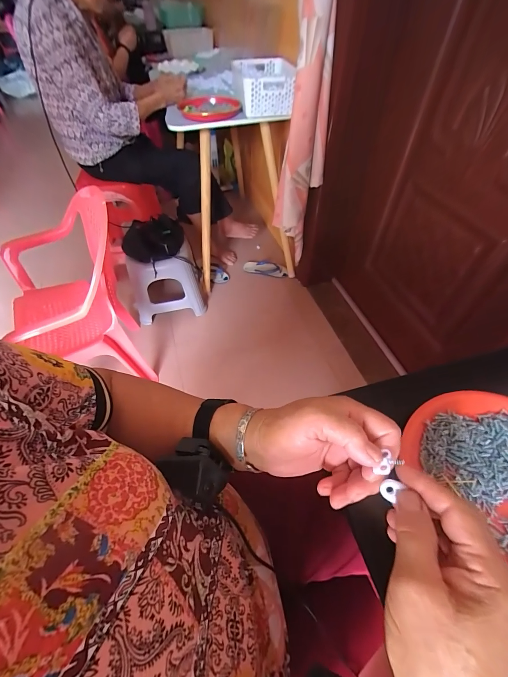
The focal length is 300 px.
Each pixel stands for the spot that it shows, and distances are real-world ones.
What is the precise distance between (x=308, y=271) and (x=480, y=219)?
80.1cm

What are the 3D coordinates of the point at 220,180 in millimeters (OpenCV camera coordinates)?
(-237, -1113, 2119)

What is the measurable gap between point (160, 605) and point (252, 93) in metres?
1.282

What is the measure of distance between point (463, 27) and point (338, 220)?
2.100ft

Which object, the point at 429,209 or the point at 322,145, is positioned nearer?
the point at 429,209

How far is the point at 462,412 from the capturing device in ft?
1.056

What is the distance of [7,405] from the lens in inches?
7.01

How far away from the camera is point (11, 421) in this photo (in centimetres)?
17.5

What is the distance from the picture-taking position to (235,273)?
1670mm

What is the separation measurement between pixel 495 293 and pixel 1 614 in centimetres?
106.2

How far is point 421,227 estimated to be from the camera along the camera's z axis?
102.4 centimetres

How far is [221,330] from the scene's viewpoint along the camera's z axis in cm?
146.4

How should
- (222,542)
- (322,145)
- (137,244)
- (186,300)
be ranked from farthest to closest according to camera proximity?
1. (186,300)
2. (137,244)
3. (322,145)
4. (222,542)

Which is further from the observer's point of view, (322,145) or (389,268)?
(389,268)

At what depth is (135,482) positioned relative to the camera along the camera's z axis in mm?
212

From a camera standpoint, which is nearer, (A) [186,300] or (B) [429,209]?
(B) [429,209]

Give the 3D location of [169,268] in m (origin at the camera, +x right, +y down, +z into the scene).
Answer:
(-0.347, -0.287, 1.232)

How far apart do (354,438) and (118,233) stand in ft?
6.192

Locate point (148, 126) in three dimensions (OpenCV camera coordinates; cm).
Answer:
(-55.8, -111.9, 159.1)

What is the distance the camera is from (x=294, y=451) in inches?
9.11

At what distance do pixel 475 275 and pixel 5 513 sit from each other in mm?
1045

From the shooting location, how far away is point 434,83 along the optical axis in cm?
74.9

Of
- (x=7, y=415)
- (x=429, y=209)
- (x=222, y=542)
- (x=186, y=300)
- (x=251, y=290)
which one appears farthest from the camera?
(x=251, y=290)
